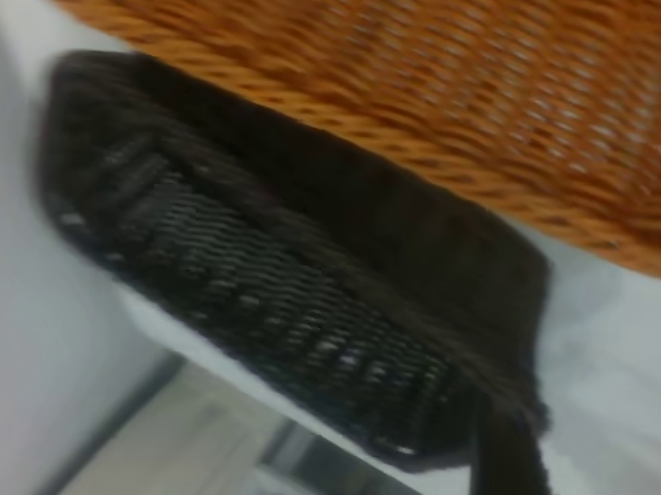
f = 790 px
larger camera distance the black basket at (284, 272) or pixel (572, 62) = black basket at (284, 272)
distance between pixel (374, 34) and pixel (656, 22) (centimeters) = 8.9
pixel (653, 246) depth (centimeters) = 22.3
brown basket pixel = (469, 65)
